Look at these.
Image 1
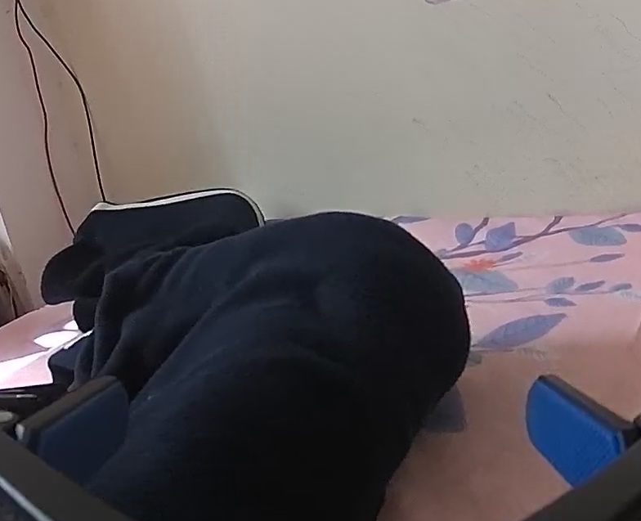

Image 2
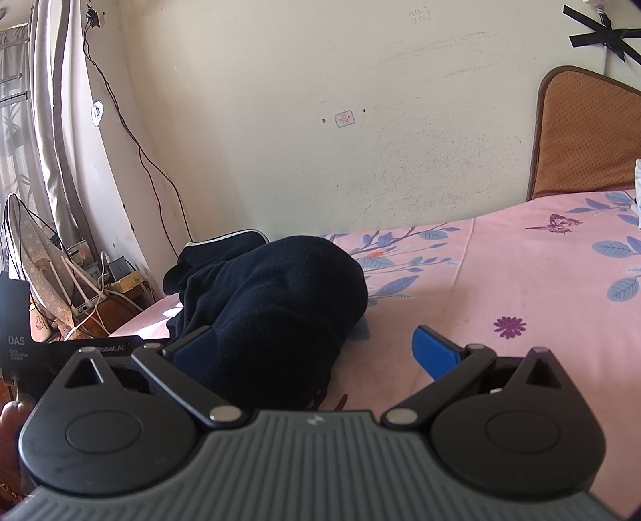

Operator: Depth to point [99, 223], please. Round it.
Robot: Approx. 101 cm.
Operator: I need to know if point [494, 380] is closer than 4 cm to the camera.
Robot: No.
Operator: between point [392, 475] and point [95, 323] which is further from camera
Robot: Point [95, 323].
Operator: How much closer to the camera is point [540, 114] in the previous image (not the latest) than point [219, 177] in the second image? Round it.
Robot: 18 cm.
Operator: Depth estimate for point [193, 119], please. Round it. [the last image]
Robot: Approx. 64 cm.
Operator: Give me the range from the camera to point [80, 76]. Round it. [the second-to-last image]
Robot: Approx. 83 cm.
